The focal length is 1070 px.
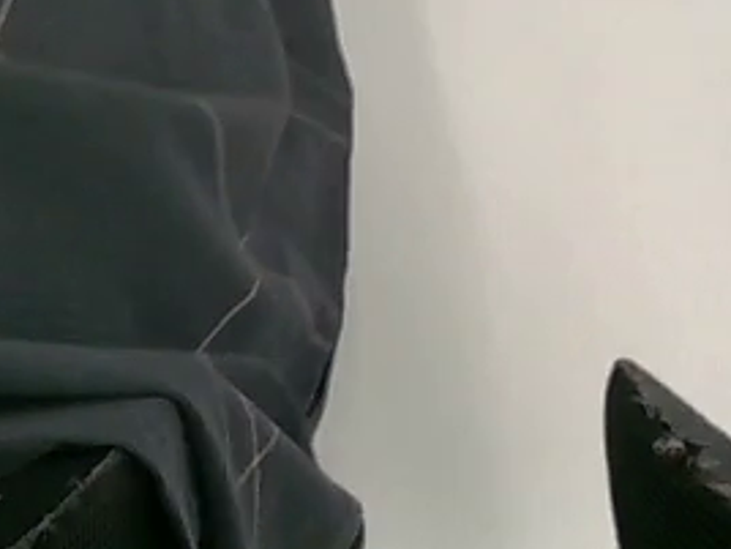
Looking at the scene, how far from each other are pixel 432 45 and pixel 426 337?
14.1cm

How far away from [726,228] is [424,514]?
0.641ft

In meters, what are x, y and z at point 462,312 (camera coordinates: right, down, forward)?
(0.041, 0.016, 0.444)

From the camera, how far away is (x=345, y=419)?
0.421 meters

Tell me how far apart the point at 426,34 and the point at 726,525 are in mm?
420

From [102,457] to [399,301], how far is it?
33.6 cm

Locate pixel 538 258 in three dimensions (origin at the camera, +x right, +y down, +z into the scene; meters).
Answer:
(0.075, -0.007, 0.459)

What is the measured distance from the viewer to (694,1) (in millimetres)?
527

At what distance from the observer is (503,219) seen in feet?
1.518

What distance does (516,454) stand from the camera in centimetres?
42.6

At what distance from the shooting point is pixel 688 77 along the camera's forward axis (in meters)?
0.508

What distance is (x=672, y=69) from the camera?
509 mm

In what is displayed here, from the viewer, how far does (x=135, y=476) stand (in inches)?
4.24

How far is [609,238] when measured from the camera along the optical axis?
0.468 metres

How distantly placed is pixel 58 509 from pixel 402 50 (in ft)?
1.346

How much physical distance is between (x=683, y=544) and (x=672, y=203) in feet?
1.313

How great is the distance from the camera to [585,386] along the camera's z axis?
1.449ft

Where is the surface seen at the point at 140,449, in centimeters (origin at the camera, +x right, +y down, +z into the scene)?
(-2.3, 1.8, 11.3)
